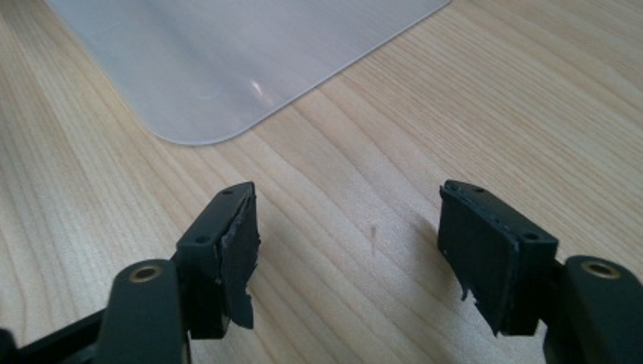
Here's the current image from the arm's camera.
What's the 3D distance the spot at pixel <590, 343> to the spot at pixel <402, 243>? [centimetres]
6.0cm
Camera distance of the spot at pixel <310, 37>? [centimetres]
15.2cm
Which lies at a shorter distance from the camera: the spot at pixel <402, 243> or the spot at pixel <55, 123>?
the spot at pixel <402, 243>
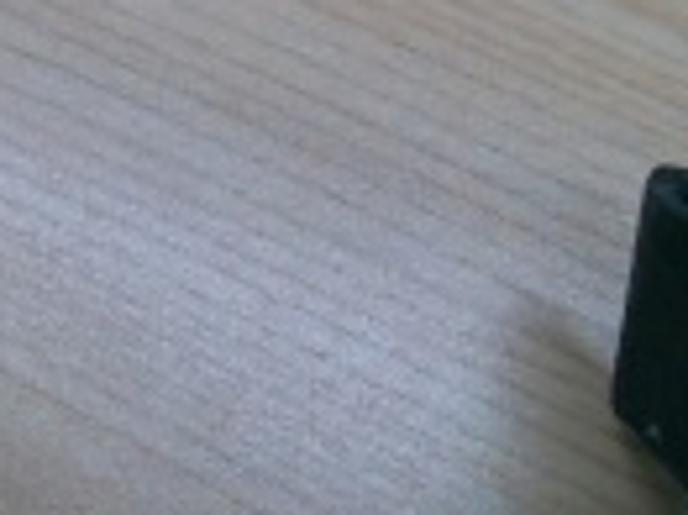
What's the 3D distance the spot at pixel <154, 375> to the spot at pixel <590, 375>? [centimetres]
3.9cm
Camera distance of the spot at pixel <590, 375>? [centimetres]
11.1cm
